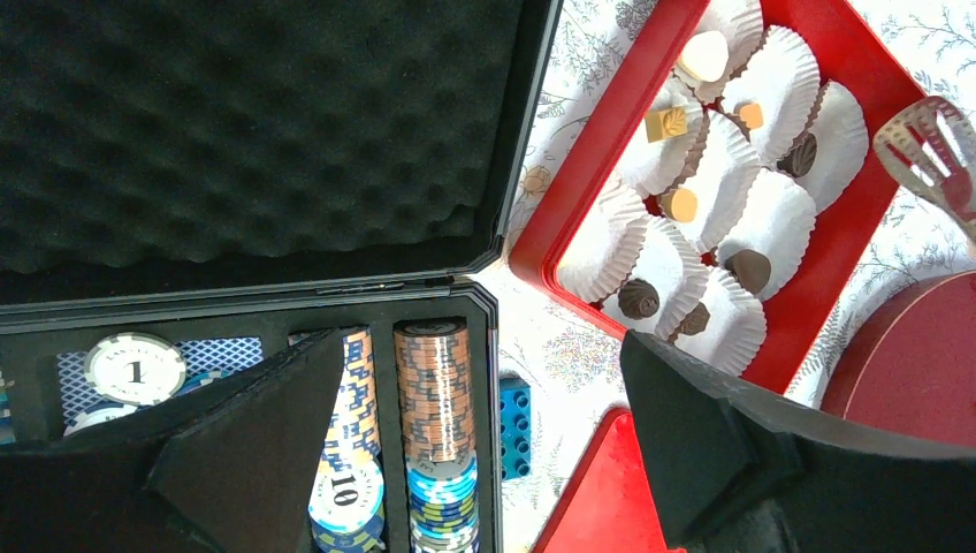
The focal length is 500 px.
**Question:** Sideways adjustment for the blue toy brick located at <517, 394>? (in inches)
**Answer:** 0.8 in right

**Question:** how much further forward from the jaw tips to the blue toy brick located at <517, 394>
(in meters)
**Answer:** 0.069 m

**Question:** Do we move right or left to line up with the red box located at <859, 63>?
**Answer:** Right

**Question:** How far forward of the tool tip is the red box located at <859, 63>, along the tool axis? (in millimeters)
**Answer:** 249 mm

